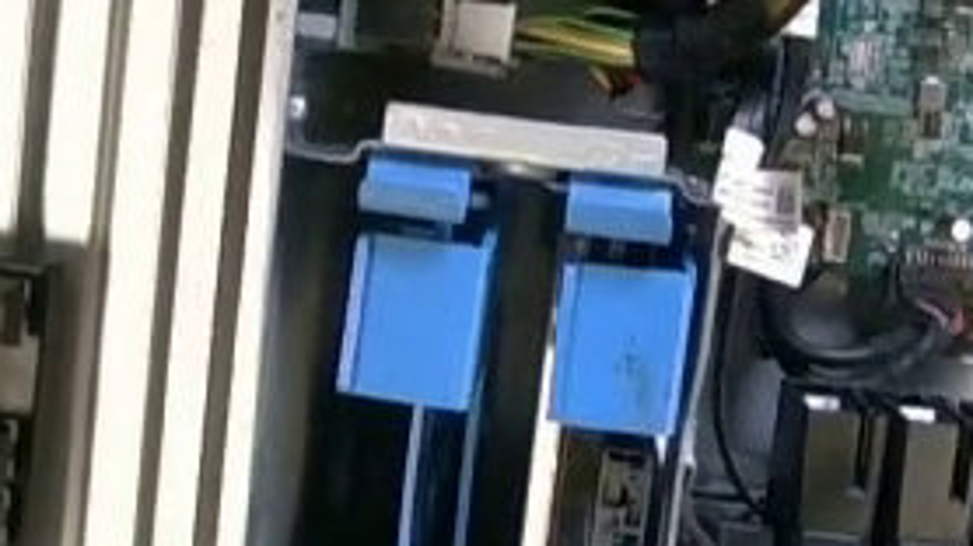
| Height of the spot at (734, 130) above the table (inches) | 3 |
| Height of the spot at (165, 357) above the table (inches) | 0 |
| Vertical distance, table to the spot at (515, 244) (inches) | 5 |
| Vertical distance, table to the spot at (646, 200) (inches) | 6 |
